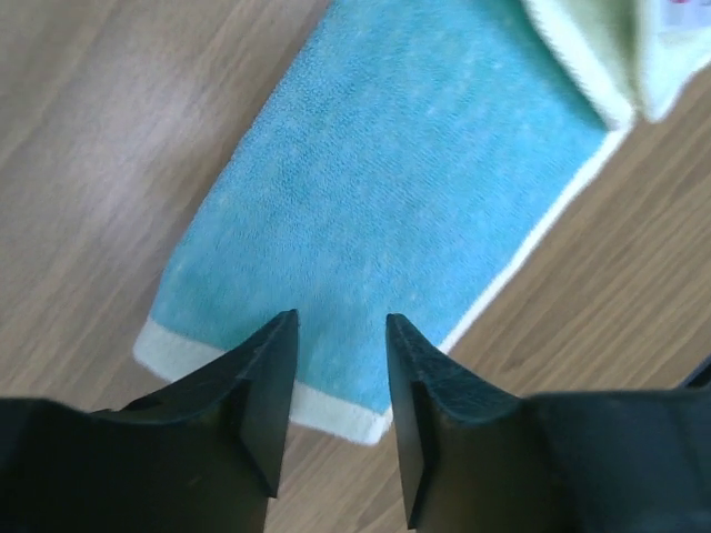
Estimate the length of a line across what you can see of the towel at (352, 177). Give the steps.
Real size ≈ 12.3 cm
Endpoints: (259, 115), (507, 280)
Apparent size = √((507 − 259)² + (280 − 115)²) = 298 px
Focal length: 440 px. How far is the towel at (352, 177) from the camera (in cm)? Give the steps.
Depth = focal length × real size / apparent size = 440 × 12.3 / 298 = 18.2 cm
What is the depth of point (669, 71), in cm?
16.9
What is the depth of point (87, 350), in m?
0.17
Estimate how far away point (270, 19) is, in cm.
14.0
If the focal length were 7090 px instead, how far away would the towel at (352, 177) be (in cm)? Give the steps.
Depth = focal length × real size / apparent size = 7090 × 12.3 / 298 = 292.6 cm
